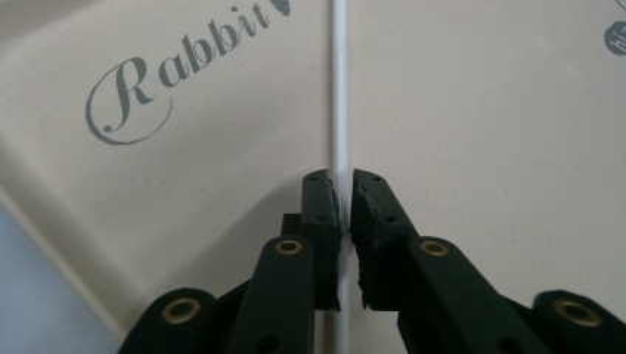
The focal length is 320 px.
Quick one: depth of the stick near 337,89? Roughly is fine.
14 cm
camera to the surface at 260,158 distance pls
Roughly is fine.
12 cm
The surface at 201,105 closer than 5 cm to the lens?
no
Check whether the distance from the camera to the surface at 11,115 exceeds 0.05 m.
yes
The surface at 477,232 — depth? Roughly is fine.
13 cm
